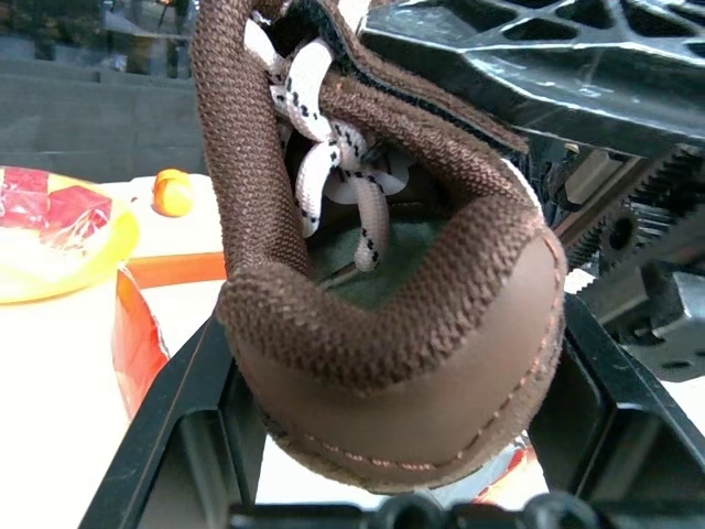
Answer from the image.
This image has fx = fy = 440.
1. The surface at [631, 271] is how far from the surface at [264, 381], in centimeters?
7.3 cm.
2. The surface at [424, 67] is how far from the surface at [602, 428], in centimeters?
5.9 cm.
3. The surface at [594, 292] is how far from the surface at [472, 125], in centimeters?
5.4 cm.
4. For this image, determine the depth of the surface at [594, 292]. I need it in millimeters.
94 mm.
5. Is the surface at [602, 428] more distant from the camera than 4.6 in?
No.
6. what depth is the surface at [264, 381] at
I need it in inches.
2.3 in.
